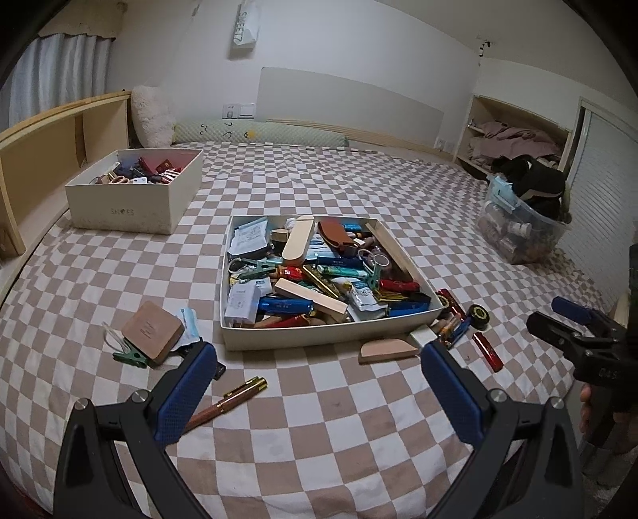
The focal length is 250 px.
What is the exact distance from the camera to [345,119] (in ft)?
3.851

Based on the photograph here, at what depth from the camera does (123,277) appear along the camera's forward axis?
0.317 metres

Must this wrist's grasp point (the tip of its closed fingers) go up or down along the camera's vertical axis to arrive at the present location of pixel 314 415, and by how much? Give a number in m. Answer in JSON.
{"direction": "down", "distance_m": 0.118}

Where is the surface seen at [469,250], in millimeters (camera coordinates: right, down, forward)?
(431, -66, 590)

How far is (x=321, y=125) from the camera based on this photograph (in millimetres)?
1167

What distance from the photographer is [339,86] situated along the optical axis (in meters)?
1.030

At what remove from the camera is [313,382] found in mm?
268

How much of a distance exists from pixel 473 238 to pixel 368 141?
0.940 m

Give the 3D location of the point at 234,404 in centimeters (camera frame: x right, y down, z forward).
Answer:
(-8.6, 13.7, 22.0)

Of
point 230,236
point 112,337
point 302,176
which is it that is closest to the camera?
point 112,337

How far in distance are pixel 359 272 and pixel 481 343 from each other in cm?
24.8

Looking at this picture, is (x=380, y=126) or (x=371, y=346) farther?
(x=380, y=126)

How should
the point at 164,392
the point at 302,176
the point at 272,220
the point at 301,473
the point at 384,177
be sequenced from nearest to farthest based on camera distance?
1. the point at 164,392
2. the point at 301,473
3. the point at 272,220
4. the point at 302,176
5. the point at 384,177

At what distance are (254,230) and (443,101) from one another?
159.2cm

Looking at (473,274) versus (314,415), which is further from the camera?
(473,274)

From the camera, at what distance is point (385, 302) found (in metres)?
0.342

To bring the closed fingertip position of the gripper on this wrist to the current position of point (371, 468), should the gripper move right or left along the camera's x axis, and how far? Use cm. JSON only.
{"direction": "right", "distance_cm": 5.6}

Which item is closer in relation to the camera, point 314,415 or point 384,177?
point 314,415

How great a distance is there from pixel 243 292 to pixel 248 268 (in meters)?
0.056

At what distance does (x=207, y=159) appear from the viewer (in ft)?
2.586

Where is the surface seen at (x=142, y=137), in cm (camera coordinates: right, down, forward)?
(-72.6, -56.7, 70.6)

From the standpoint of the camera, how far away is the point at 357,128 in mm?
1223

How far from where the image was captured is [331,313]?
0.301 meters

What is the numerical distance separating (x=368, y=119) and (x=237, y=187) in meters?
0.996

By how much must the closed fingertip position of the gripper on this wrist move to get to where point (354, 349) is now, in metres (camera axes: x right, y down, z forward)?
(0.051, 0.066, 0.184)

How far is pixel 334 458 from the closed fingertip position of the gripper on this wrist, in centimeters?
16.4

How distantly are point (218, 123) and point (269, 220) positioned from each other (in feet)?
2.862
